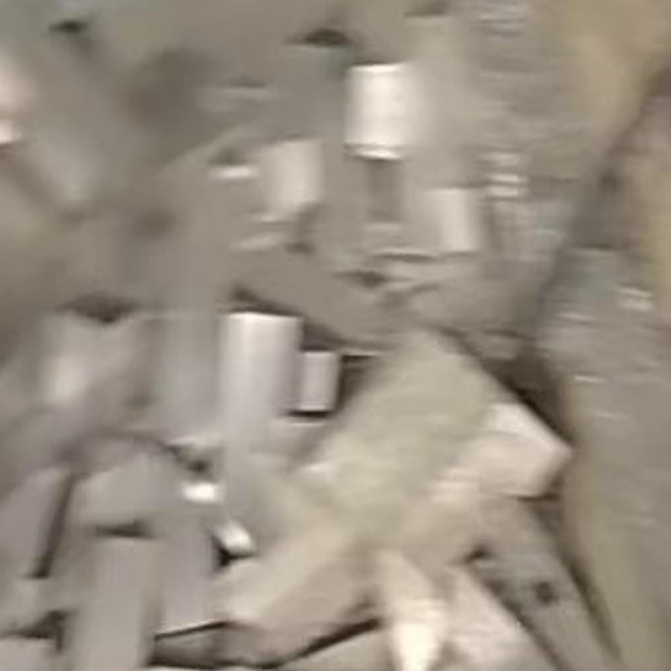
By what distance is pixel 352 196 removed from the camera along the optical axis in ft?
3.913

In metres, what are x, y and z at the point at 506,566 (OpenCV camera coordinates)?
(0.144, 0.194, 1.234)

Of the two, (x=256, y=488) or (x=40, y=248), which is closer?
(x=40, y=248)

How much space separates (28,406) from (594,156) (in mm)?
455

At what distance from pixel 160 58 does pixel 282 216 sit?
183 millimetres

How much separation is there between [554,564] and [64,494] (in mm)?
409

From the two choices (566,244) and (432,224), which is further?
(432,224)

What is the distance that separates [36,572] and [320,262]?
1.115ft

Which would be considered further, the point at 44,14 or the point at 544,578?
the point at 544,578

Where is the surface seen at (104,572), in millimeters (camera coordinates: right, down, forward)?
(-179, 183, 1134)

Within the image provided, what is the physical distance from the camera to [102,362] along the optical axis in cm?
111.6

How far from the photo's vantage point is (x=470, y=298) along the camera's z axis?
1.263 meters

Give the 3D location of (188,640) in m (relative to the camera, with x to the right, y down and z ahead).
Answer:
(-0.120, 0.248, 1.188)

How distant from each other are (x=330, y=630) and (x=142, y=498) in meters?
0.202

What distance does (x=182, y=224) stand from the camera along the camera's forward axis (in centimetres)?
117.0

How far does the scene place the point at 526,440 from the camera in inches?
44.91

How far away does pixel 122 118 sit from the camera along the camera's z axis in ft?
3.458

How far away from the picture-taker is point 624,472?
116.7 centimetres

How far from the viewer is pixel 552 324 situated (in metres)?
1.178

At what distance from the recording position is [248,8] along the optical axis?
109.6 cm

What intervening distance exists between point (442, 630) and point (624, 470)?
0.679 ft
